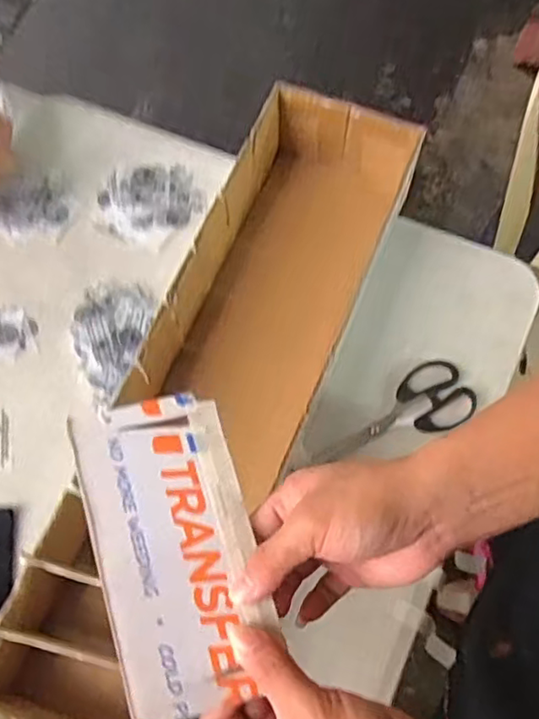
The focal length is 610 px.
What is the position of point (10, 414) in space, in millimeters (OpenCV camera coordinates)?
(-251, 60, 599)

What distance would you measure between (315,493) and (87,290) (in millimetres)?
419

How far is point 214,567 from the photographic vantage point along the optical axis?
0.32 meters

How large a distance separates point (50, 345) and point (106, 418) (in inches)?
12.05

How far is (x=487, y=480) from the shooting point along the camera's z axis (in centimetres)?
30.5

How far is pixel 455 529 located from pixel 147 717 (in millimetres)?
183

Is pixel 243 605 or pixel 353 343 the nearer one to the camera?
pixel 243 605

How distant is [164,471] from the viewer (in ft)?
1.14

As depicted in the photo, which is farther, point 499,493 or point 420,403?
point 420,403

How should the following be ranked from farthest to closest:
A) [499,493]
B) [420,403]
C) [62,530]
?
[420,403] → [62,530] → [499,493]

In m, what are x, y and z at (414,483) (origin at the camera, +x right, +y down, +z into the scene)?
(0.074, 0.065, 0.305)

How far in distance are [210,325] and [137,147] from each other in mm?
229

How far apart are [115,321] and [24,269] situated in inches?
5.27

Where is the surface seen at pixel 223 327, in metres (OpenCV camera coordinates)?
(-0.048, -0.024, 0.674)

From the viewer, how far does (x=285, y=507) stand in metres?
0.34

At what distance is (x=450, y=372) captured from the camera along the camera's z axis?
0.61 m

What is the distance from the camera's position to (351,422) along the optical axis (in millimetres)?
588

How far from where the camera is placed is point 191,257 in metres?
0.60

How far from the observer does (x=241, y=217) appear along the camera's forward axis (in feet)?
2.18

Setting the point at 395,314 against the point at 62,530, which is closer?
the point at 62,530

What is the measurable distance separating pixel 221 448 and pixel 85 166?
49.4 cm

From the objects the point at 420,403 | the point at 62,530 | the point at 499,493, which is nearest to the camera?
the point at 499,493

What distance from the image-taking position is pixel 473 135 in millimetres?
1897
